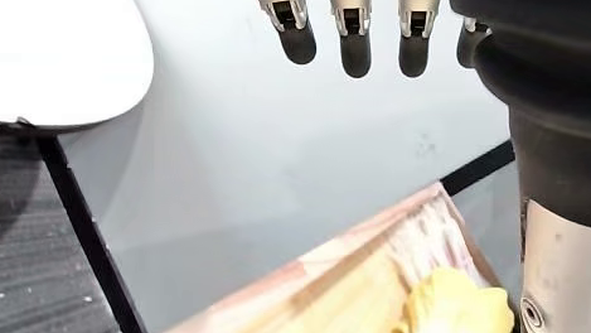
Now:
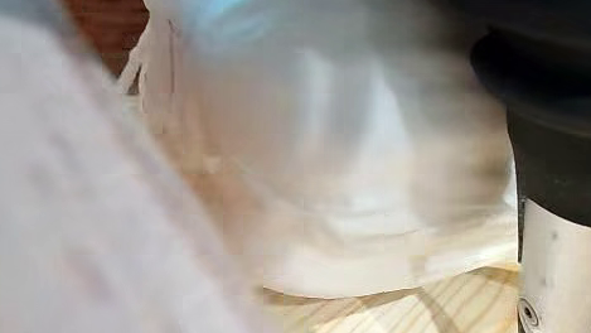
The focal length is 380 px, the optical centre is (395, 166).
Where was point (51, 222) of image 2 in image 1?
out of view
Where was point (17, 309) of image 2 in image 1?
out of view
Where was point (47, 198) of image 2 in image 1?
out of view
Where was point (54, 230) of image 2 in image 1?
out of view
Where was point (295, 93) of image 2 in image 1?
out of view
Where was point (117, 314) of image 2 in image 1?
out of view
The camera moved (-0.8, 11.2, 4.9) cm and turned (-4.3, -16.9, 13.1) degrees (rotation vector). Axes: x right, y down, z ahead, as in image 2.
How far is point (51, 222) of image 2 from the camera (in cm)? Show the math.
In image 1: out of view, so can't triangulate
Depth by eye ~ 7.9 cm
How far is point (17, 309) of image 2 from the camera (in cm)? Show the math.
In image 1: out of view, so can't triangulate
Depth by eye ~ 7.4 cm
